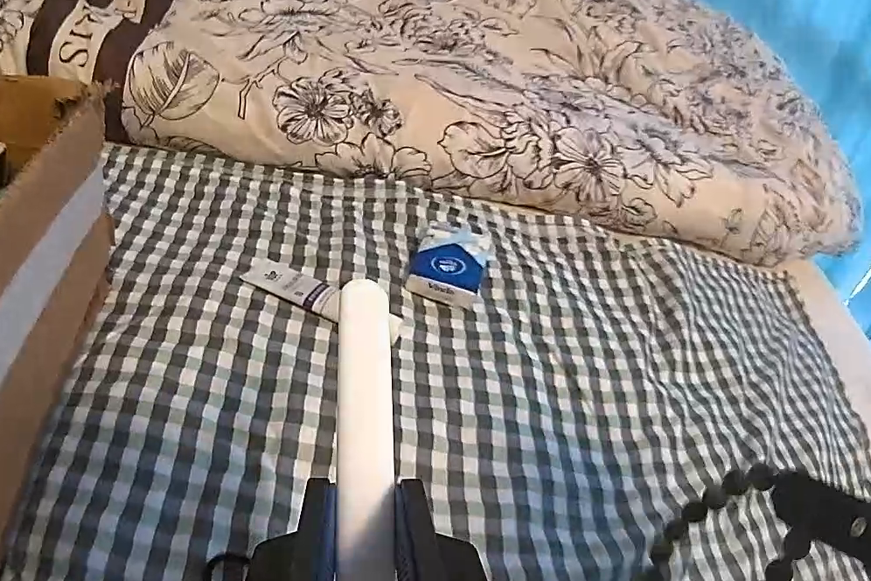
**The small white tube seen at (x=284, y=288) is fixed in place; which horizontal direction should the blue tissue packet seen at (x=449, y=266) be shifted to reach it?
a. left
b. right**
a. left

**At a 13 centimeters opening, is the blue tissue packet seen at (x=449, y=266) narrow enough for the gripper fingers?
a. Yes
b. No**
a. Yes

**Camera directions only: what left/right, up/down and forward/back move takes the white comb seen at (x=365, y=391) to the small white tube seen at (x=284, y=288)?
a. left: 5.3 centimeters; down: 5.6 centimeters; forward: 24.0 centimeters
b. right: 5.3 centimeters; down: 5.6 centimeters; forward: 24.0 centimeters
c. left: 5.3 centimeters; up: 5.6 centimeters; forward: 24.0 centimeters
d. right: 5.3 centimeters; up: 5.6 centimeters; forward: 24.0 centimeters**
c. left: 5.3 centimeters; up: 5.6 centimeters; forward: 24.0 centimeters

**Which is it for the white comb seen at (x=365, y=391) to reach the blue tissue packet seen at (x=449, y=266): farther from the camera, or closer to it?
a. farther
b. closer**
a. farther

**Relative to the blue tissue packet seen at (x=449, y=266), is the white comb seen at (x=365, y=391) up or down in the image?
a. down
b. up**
a. down

